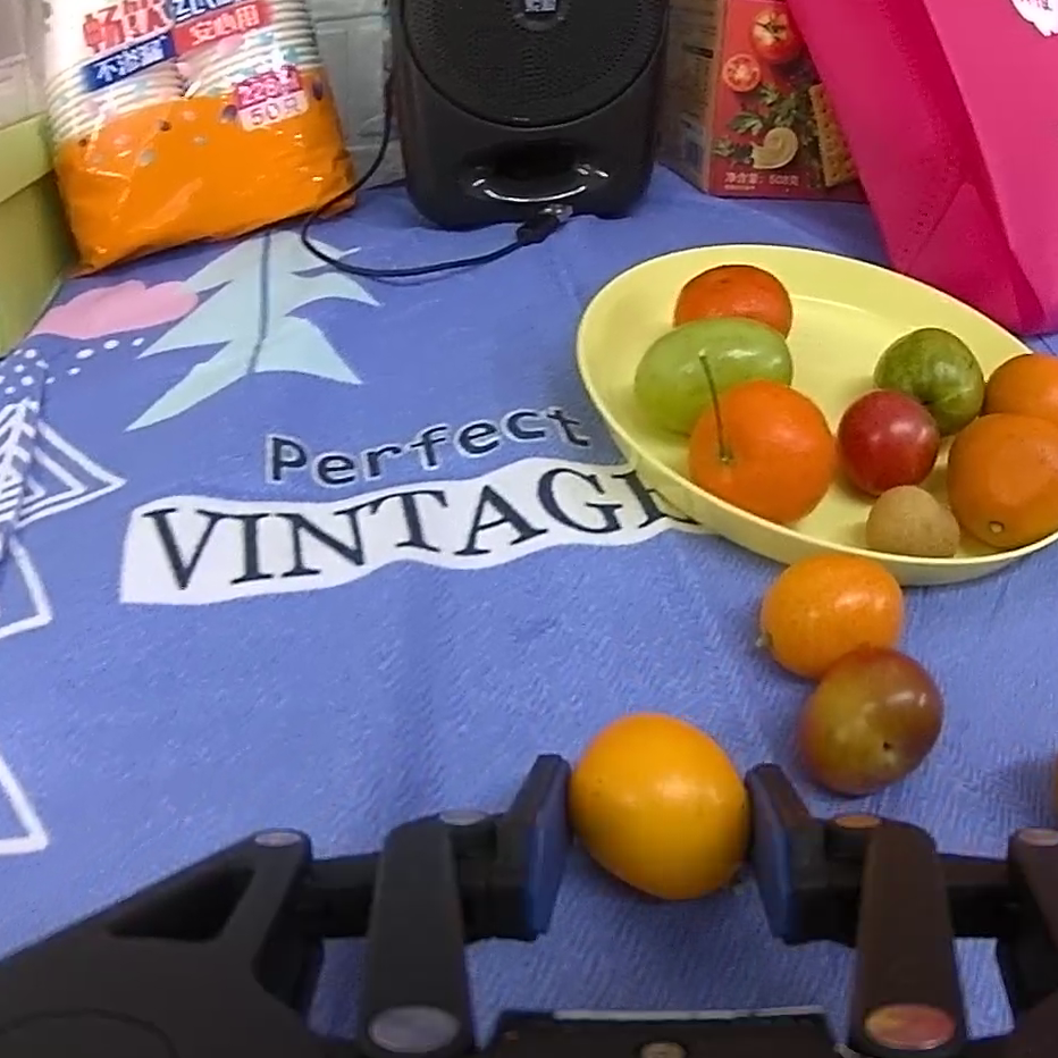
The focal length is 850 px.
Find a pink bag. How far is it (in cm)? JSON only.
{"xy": [1023, 56], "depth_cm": 31.7}
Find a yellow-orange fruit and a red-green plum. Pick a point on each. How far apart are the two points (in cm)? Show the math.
Yellow-orange fruit: pixel (660, 805), depth ≈ 13.6 cm
Red-green plum: pixel (870, 720), depth ≈ 16.8 cm
Offset across the image ≈ 4.4 cm
Depth offset = 16.8 - 13.6 = 3.2 cm
Distance = sqrt(offset across the image^2 + depth offset^2) = sqrt(4.4^2 + 3.2^2) = 5.4 cm
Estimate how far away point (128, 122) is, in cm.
28.8
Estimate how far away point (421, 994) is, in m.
0.063
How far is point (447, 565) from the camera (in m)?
0.216
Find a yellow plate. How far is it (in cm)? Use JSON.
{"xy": [628, 305], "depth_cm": 29.6}
